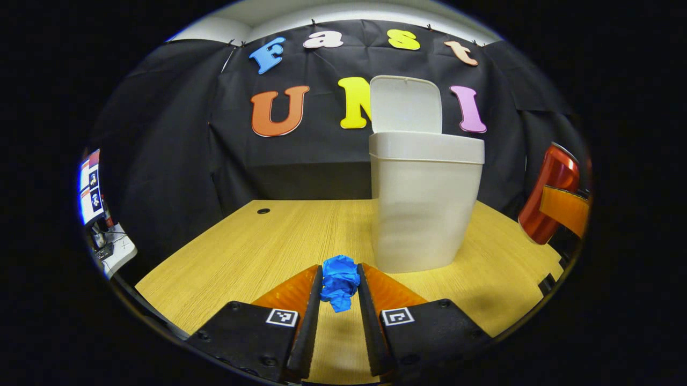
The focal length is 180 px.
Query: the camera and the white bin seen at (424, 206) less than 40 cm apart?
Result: Yes.
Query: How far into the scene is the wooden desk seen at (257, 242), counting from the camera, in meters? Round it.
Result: 0.38 m.
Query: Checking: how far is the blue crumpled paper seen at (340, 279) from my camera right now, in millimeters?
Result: 118 mm.
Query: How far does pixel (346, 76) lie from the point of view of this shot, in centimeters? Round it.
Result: 59 cm.
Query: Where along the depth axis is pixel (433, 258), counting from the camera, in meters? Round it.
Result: 0.26 m.
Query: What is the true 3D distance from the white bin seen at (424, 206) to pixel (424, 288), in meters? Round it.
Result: 0.16 m.
